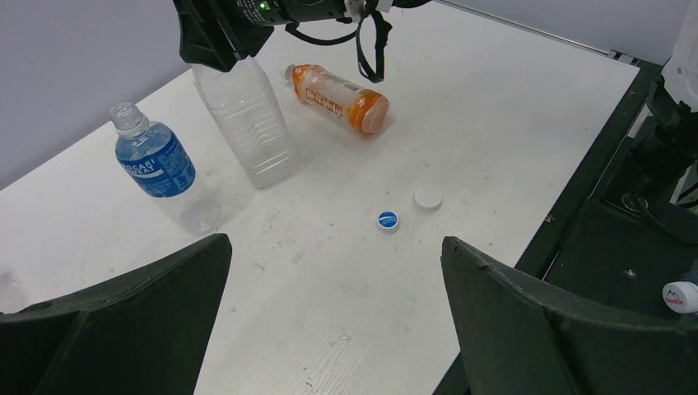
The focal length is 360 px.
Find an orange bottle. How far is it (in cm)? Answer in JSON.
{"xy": [355, 103], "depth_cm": 54.7}
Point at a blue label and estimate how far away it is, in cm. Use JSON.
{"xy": [163, 173], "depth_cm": 39.3}
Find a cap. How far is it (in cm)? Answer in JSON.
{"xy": [679, 292], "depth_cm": 37.4}
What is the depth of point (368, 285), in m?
0.445
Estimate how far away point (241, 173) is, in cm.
56.1
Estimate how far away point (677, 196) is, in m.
0.475
